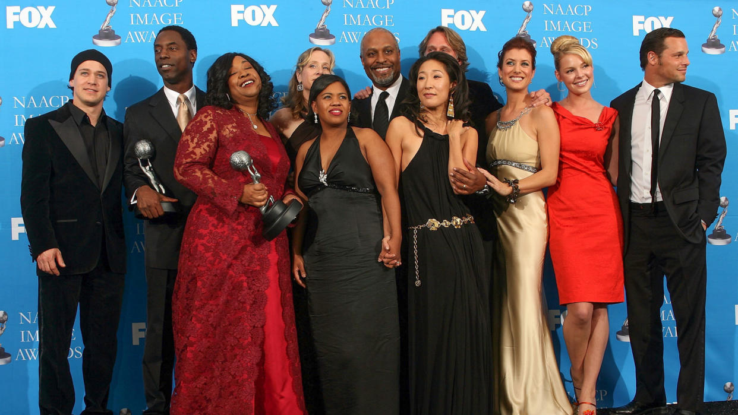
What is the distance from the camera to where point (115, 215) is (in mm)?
3545

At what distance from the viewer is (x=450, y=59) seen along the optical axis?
10.6 feet

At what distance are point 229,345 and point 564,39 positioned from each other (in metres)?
2.63

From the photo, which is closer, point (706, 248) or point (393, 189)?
point (393, 189)

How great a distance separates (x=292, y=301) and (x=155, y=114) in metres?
1.44

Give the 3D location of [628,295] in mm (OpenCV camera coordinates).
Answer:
(1604, 547, 3711)

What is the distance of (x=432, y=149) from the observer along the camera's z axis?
10.4 feet

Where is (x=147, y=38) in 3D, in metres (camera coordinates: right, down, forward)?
(-1.55, -1.18, 4.19)

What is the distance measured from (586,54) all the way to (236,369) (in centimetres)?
263

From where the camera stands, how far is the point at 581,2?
4527 millimetres

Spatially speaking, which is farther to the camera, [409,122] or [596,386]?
[596,386]

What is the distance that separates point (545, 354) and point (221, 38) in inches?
119

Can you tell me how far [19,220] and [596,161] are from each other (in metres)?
3.76

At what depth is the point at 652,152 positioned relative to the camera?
3615mm

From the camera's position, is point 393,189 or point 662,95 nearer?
point 393,189

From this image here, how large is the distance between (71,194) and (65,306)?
2.08ft

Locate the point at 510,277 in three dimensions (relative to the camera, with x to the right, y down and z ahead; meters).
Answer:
(0.81, 0.40, 3.44)

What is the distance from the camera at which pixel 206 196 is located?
2.87m

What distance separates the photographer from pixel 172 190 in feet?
11.5

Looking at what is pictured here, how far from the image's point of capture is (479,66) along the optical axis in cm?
450

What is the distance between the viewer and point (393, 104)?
3.83 meters
